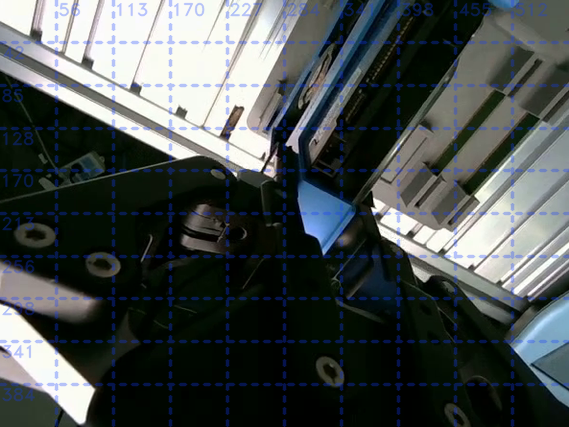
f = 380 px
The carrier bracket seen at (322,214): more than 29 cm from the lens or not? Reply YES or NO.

NO

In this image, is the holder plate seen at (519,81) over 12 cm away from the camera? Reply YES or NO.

YES

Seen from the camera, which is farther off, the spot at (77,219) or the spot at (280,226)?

The spot at (280,226)

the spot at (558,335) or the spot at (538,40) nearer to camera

The spot at (538,40)

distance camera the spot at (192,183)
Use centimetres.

Roughly 9.9 cm

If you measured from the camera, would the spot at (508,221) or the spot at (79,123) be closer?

The spot at (508,221)

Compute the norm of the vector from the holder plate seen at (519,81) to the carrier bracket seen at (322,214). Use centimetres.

Roughly 23.2 cm

